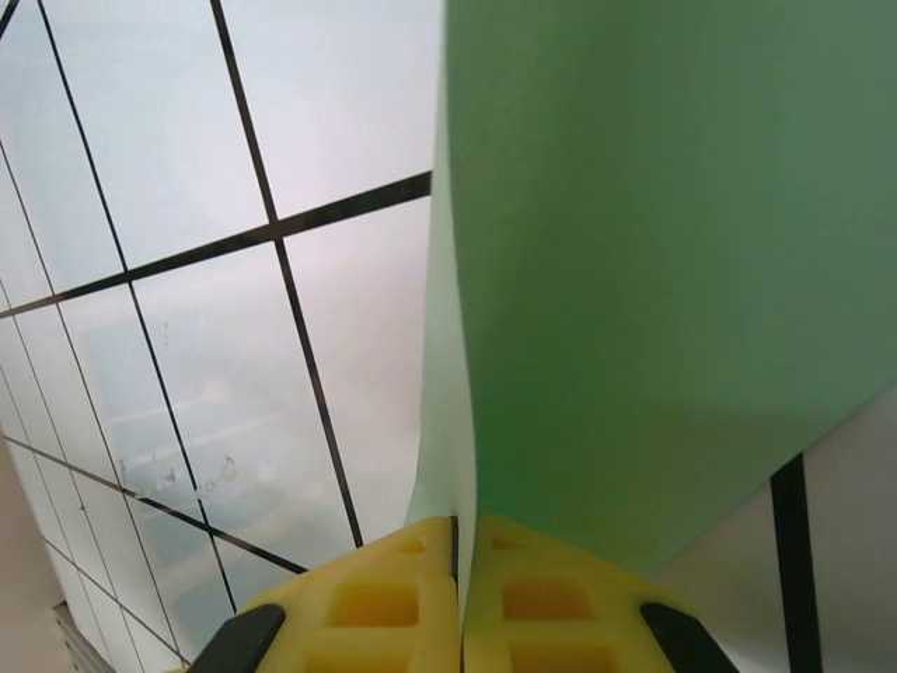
Does the extended centerline of the gripper come within 30 mm of the green paper near [674, 168]? Yes or no? -> No
What distance is the green paper near [674, 168] from the camera at? Roughly is fine. Tell me briefly. -> Somewhere near 67 mm.
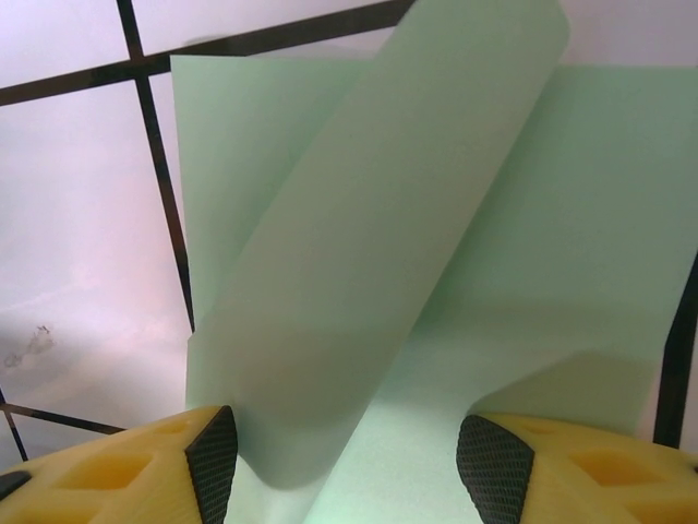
What distance is the paper near [335, 273] from the camera at? Roughly is fine. Tell me briefly. -> Somewhere near 81 mm.
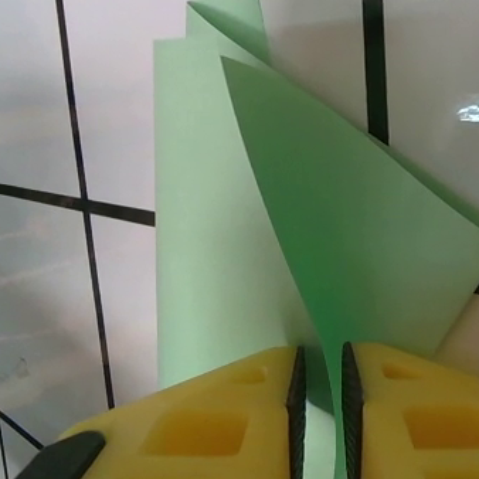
What distance is the green paper sheet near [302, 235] from the camera at? Roughly is fine. Tell me briefly. -> Somewhere near 97 mm.
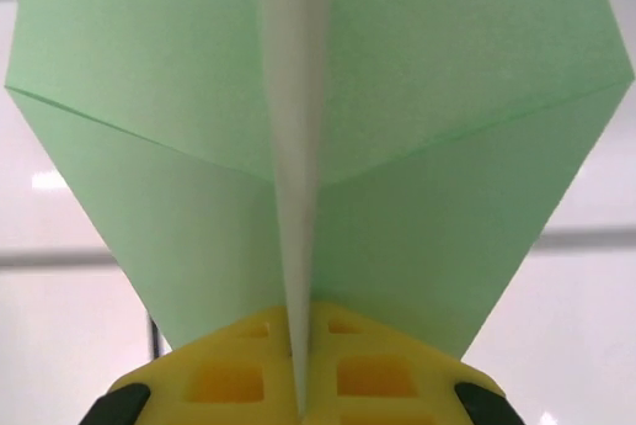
What distance is the paper near [222, 58] from the camera at? Roughly is fine. Tell me briefly. -> Somewhere near 83 mm.
